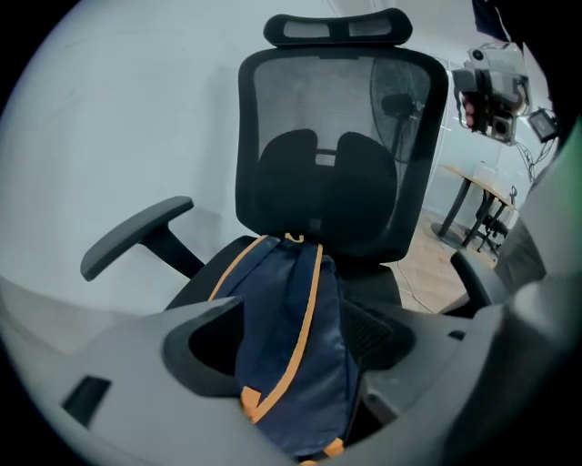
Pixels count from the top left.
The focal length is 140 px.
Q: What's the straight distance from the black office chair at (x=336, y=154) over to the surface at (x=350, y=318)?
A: 28.9 centimetres
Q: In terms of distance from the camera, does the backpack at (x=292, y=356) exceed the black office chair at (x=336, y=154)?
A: no
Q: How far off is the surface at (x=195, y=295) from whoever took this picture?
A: 24.3 centimetres
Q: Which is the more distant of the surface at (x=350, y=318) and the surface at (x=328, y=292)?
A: the surface at (x=328, y=292)
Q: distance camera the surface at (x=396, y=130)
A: 19.9 centimetres
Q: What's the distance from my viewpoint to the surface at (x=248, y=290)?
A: 23.2 centimetres
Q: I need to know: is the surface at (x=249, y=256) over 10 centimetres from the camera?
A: yes
